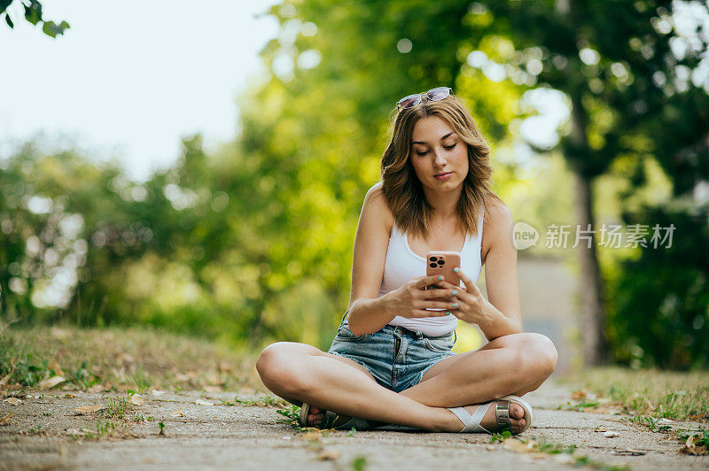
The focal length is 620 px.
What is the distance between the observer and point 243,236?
44.6 ft

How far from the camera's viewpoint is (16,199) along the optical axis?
1015 cm

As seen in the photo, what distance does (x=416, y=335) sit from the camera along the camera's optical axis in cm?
321

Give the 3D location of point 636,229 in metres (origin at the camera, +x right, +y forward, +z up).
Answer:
(3.83, 8.46, 0.08)

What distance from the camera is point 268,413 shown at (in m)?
3.53

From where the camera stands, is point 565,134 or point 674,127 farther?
point 565,134

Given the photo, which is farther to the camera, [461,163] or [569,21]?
[569,21]

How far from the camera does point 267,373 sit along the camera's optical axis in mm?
2861

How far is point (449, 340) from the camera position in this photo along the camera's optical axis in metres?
3.38

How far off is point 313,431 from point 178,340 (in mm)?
3638

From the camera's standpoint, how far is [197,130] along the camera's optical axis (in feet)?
43.4

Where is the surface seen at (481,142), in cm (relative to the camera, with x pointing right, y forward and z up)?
(67, 330, 49)

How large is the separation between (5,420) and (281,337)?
1060cm

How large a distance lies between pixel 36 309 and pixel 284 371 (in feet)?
22.3

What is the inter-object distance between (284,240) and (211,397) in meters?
10.1

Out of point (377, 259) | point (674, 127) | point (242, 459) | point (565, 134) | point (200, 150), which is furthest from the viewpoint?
point (200, 150)

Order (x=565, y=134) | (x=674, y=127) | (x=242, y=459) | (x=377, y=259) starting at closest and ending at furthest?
(x=242, y=459), (x=377, y=259), (x=674, y=127), (x=565, y=134)

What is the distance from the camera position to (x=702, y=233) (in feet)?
25.7

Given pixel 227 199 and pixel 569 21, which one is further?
pixel 227 199

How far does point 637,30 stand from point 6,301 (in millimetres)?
8905

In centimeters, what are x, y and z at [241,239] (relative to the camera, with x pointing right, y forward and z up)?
(-246, 1358, -9)

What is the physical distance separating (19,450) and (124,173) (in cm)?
1049

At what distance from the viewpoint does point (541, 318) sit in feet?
92.1
